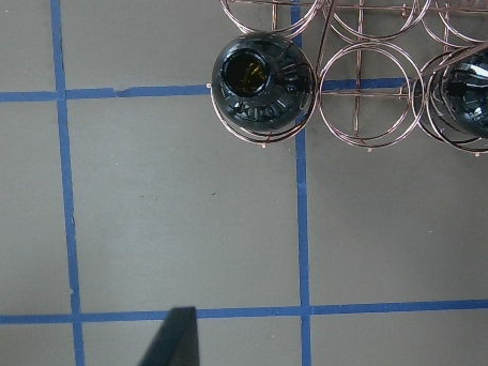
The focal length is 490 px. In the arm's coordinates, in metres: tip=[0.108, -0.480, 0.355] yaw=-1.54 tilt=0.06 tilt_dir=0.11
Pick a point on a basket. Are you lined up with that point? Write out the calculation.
Basket: at (366, 56)
Spot straight below the gripper: (323, 176)
Error right in the image ≈ 0.047 m
Error up in the image ≈ 0.124 m
Image right, in the arm's axes = (cos(yaw), sin(yaw)) = (cos(-1.54), sin(-1.54)) = (0.031, -1.000)
Image up, in the arm's axes = (-sin(yaw), cos(yaw)) = (1.000, 0.031)
Move = error right × image right + error up × image up = 0.047 × (0.031, -1.000) + 0.124 × (1.000, 0.031) = (0.125, -0.043) m
Target = tip + move = (0.108, -0.480) + (0.125, -0.043) = (0.233, -0.523) m
Distance to move = √(0.125² + (-0.043)²) = 0.132 m
Lined up (within 0.02 m)? 0.132 ≥ 0.02, so no
